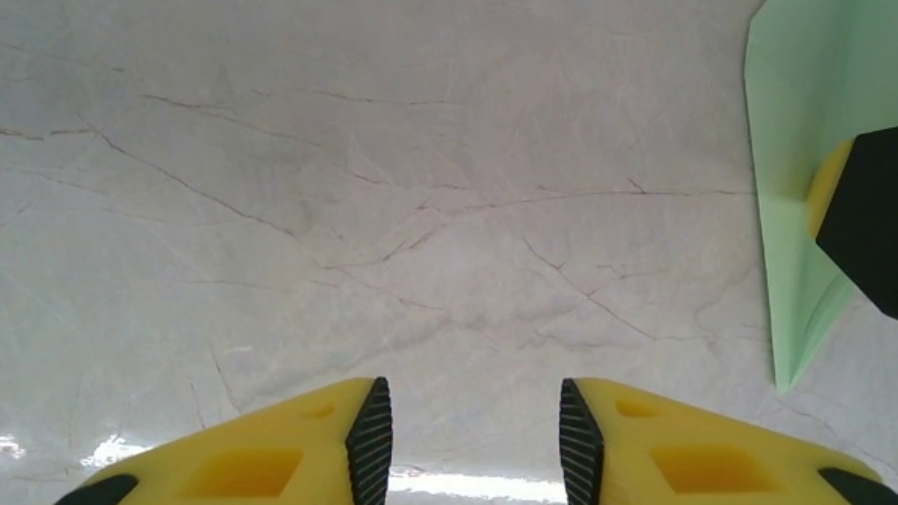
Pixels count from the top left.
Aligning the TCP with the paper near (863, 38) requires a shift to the right.
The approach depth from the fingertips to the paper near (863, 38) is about 164 millimeters.
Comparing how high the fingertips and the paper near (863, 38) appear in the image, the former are lower.
